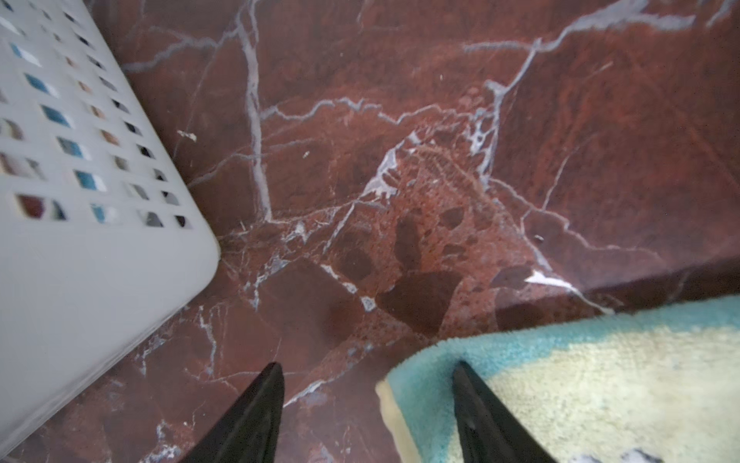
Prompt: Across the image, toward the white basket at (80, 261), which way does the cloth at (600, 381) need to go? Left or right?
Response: left

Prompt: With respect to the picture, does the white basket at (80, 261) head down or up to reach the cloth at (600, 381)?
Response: down

